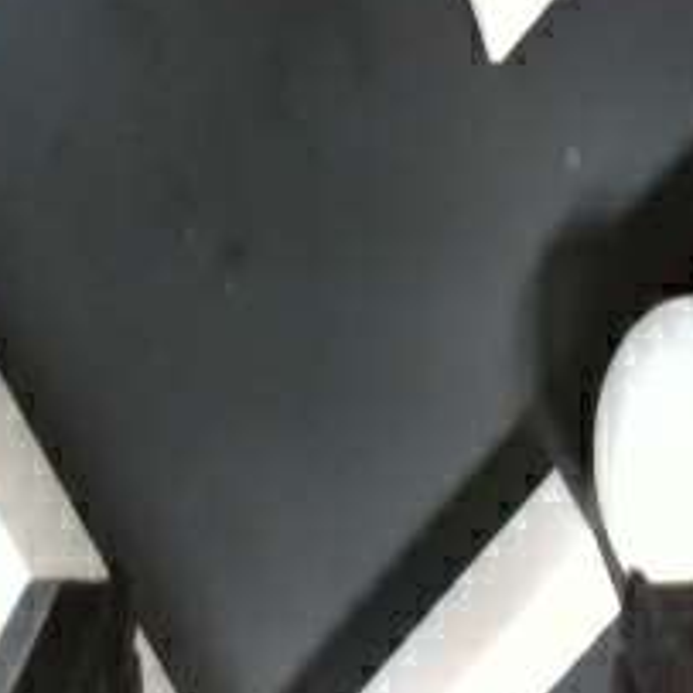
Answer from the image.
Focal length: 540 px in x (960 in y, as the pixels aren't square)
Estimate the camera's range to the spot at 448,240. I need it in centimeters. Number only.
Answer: 19.6
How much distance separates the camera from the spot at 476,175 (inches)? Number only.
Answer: 7.6
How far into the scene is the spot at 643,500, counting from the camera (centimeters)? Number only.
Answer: 16.7
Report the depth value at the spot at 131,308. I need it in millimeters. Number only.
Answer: 193
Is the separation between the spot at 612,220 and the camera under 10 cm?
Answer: No
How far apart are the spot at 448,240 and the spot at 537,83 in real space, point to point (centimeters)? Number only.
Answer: 4.2
